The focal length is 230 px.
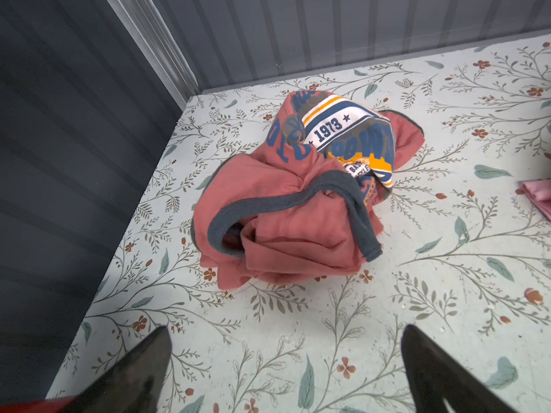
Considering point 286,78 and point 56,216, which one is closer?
point 56,216

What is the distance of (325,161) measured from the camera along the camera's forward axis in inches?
9.00

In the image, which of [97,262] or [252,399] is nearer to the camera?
[252,399]

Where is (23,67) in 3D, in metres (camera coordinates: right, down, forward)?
(-0.287, -0.149, 0.278)

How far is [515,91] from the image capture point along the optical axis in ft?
0.908

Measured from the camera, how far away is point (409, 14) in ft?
1.170

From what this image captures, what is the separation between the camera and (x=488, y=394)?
0.195ft

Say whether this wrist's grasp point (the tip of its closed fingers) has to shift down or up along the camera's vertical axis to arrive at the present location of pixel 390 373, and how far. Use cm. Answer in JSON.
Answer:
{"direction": "down", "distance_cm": 7.5}

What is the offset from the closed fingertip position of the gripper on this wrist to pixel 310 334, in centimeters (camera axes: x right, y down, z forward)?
(3.0, 6.0, 12.0)

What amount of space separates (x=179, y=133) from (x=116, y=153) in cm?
10.5

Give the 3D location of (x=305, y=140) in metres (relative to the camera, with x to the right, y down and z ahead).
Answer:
(0.034, -0.068, 0.255)

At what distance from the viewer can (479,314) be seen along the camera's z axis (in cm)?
18.4

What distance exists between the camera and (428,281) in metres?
0.206

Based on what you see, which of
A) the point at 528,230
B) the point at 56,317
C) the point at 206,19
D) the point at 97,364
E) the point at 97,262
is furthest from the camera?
the point at 206,19

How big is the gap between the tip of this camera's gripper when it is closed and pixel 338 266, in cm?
12.8

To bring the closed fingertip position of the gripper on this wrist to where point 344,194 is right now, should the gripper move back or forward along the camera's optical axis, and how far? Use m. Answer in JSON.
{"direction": "forward", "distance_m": 0.108}

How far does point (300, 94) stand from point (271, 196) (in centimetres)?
10.0

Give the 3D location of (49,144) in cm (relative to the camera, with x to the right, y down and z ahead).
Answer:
(-27.9, -7.2, 30.0)

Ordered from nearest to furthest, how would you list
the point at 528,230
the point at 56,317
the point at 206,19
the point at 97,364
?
the point at 528,230, the point at 97,364, the point at 56,317, the point at 206,19

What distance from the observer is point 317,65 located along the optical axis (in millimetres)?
447

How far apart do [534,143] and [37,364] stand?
607 millimetres

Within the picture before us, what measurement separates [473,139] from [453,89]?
0.088 metres

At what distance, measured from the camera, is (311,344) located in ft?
0.688

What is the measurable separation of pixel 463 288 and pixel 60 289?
0.451 meters

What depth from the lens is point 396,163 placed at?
10.28 inches

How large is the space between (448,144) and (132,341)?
41.8 cm

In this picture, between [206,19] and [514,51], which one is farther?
[206,19]
